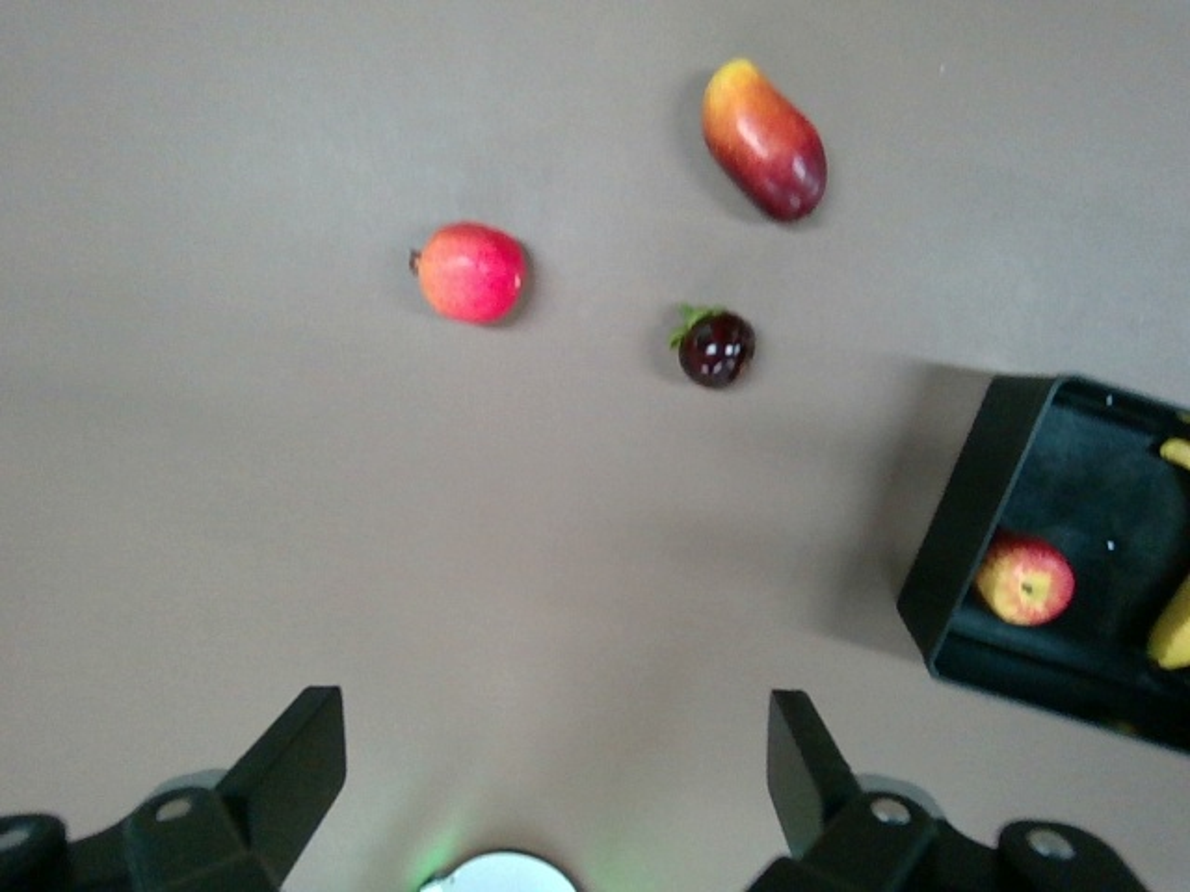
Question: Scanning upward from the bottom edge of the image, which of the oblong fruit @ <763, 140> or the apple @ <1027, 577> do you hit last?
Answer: the oblong fruit

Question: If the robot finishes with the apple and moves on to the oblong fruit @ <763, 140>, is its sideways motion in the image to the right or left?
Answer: left

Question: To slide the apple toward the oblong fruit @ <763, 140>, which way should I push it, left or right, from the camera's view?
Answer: left

